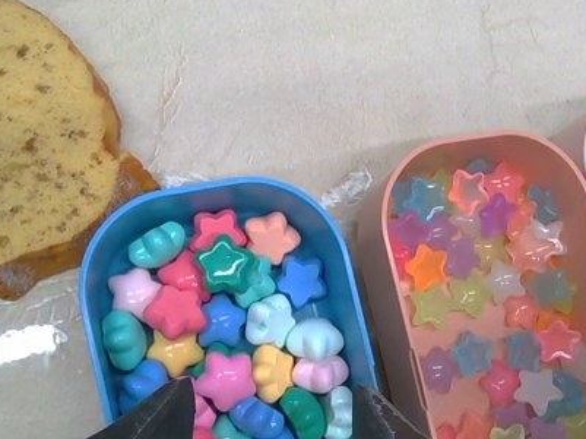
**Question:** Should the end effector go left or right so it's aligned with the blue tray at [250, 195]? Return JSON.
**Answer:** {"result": "left"}

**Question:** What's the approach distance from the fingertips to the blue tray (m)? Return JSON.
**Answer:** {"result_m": 0.104}

